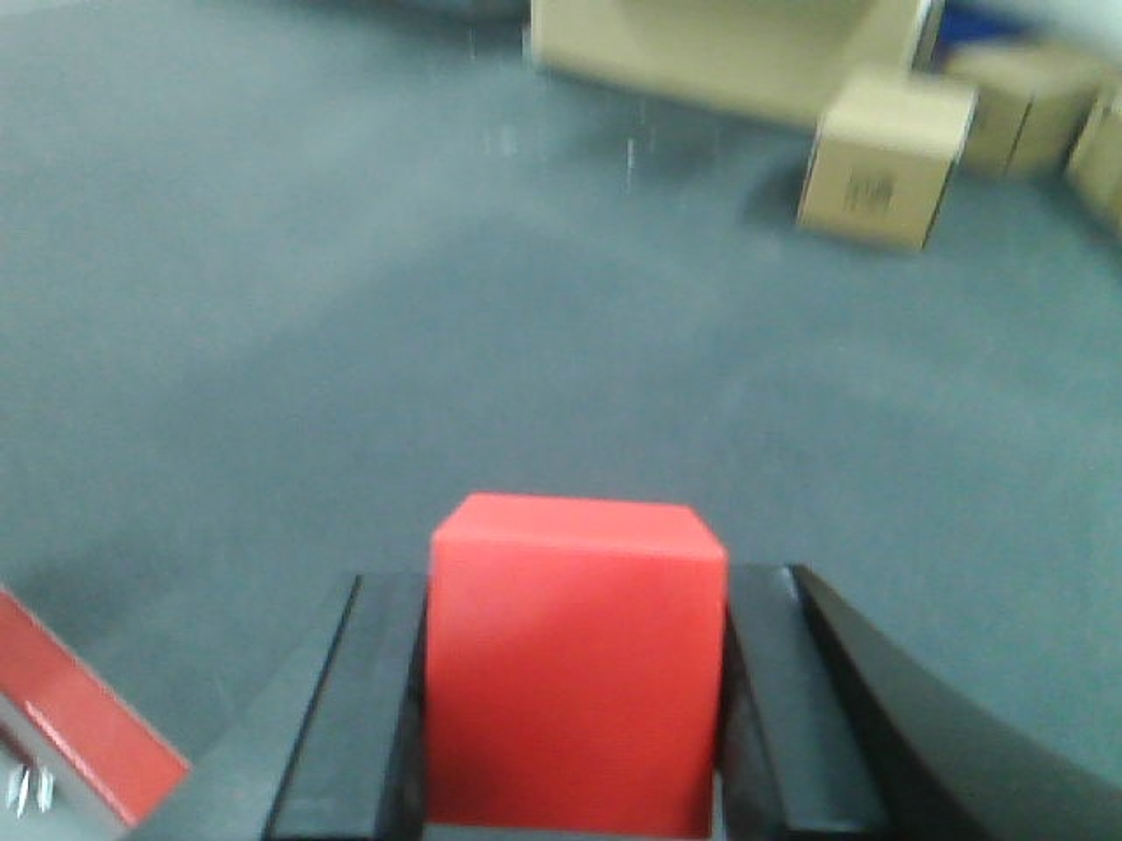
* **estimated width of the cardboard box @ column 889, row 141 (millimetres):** 108
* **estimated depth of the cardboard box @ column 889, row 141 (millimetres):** 716
